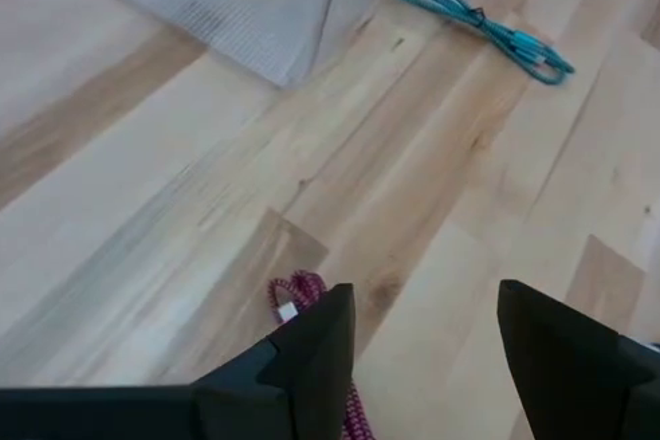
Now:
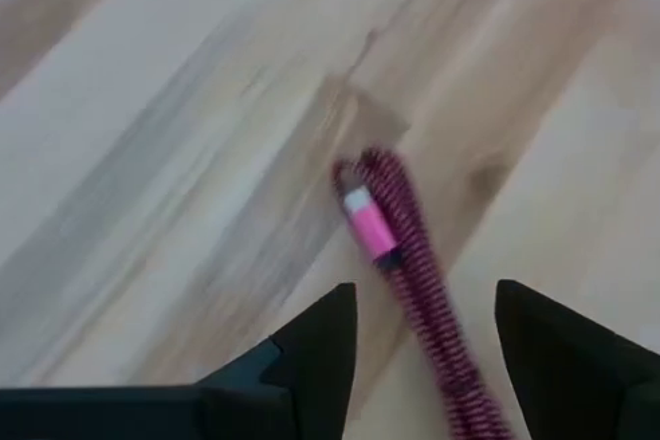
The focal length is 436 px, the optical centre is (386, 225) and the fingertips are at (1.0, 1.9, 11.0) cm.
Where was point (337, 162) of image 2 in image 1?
[272, 280]
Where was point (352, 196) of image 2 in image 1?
[284, 308]
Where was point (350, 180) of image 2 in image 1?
[283, 293]
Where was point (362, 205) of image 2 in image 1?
[292, 315]
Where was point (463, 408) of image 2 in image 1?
out of view
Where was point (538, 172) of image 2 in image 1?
[422, 289]
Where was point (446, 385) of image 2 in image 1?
out of view
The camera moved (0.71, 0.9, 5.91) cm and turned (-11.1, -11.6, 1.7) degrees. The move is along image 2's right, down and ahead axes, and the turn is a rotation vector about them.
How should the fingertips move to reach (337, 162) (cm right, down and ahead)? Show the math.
In image 1: (272, 280)
Lens distortion: small
With the camera's turn undone = (272, 280) rotated by (11.1, 11.6, -1.7) degrees = (364, 196)
Parallax in y = 196 − 162 = 34 px
Pixels from centre = 196 − 225 = -29 px
Depth = (focal length × move down − pixels from centre × move ahead) / parallax = (436 × 0.9 − (-29) × 5.91) / 34 = (392.4 − (-171.39)) / 34 = 563.79 / 34 = 16.6 cm
Right of the camera = (x − centre x) × depth / focal length = (337 − 386) × 16.6 / 436 = -1.9 cm
Down from the camera = (y − centre y) × depth / focal length = (162 − 225) × 16.6 / 436 = -2.4 cm
From the fingertips = (right, down, depth) − fingertips = (-1.9, -2.4, 16.6) − (1.0, 1.9, 11.0) = (-2.9, -4.3, 5.6) cm
Is that point where the fingertips would close? no
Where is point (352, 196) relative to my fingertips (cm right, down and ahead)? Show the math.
In image 1: (284, 308)
Lens distortion: small
With the camera's turn undone = (284, 308) rotated by (11.1, 11.6, -1.7) degrees = (376, 223)
Parallax in y = 223 − 196 = 27 px
Pixels from centre = 223 − 225 = -2 px
Depth = (focal length × move down − pixels from centre × move ahead) / parallax = (436 × 0.9 − (-2) × 5.91) / 27 = (392.4 − (-11.82)) / 27 = 404.22 / 27 = 15.0 cm
Right of the camera = (x − centre x) × depth / focal length = (352 − 386) × 15.0 / 436 = -1.2 cm
Down from the camera = (y − centre y) × depth / focal length = (196 − 225) × 15.0 / 436 = -1.0 cm
From the fingertips = (right, down, depth) − fingertips = (-1.2, -1.0, 15.0) − (1.0, 1.9, 11.0) = (-2.2, -2.9, 4.0) cm
Is that point where the fingertips would close? no
